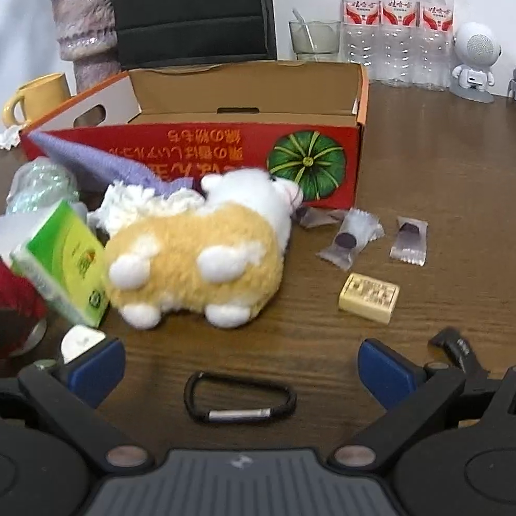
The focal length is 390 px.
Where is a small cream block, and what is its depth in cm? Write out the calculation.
Pixel: (365, 296)
Edges: (342, 288), (394, 306)
Span in the image = √((394 - 342)² + (306 - 288)²) = 55 px
Real span ≈ 3.1 cm
Depth = focal length · real span / span in the image = 390 · 3.1 / 55 = 22.0 cm
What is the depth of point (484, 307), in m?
0.207
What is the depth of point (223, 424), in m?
0.172
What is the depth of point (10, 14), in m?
0.675
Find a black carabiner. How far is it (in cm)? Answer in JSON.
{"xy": [278, 412], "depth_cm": 17.0}
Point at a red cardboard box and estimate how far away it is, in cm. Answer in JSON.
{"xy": [309, 96], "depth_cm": 46.0}
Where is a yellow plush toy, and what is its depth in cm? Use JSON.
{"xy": [214, 259], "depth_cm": 18.5}
